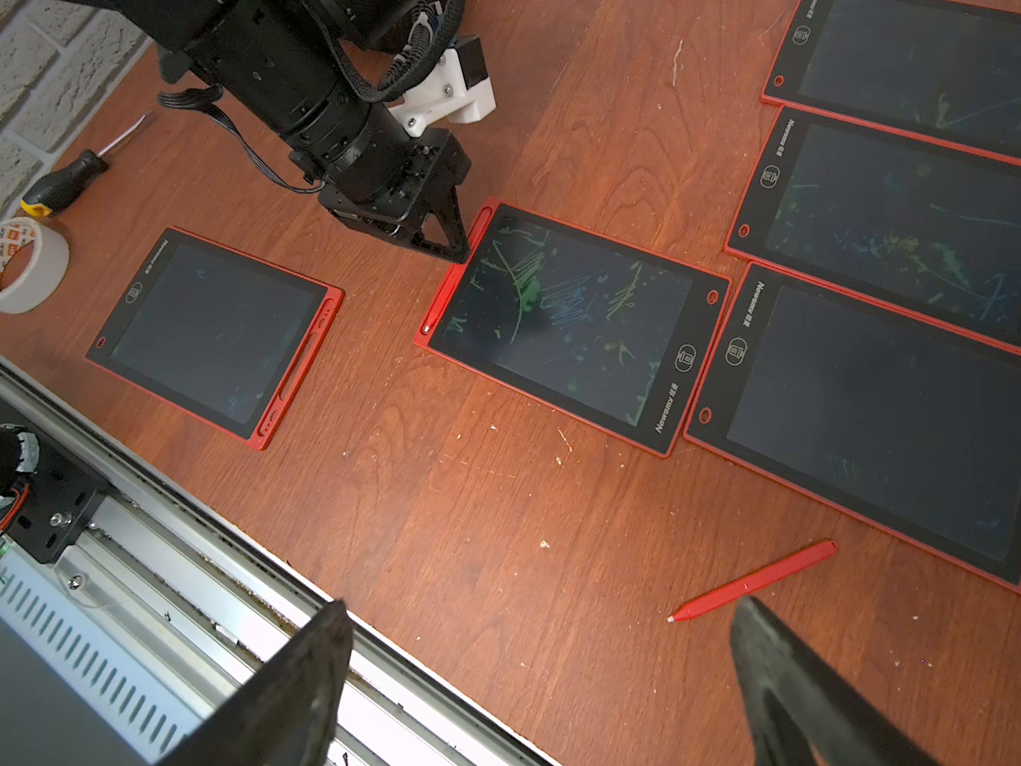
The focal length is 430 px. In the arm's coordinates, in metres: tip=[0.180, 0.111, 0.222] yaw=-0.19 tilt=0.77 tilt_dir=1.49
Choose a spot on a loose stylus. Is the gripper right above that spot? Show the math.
Loose stylus: at (752, 580)
Where the gripper would land: (583, 559)
Offset right in the image ≈ 0.109 m
Offset up in the image ≈ -0.010 m
Image right, in the arm's axes = (cos(yaw), sin(yaw)) = (cos(-0.19), sin(-0.19)) = (0.982, -0.189)
Image up, in the arm's axes = (-sin(yaw), cos(yaw)) = (0.189, 0.982)
Move = offset right × image right + offset up × image up = 0.109 × (0.982, -0.189) + (-0.010) × (0.189, 0.982) = (0.105, -0.030) m
New position = tip + move = (0.180, 0.111) + (0.105, -0.030) = (0.285, 0.081) m
Distance to move = √(0.105² + (-0.030)²) = 0.109 m
Lined up (within 0.02 m)? 0.109 ≥ 0.02, so no
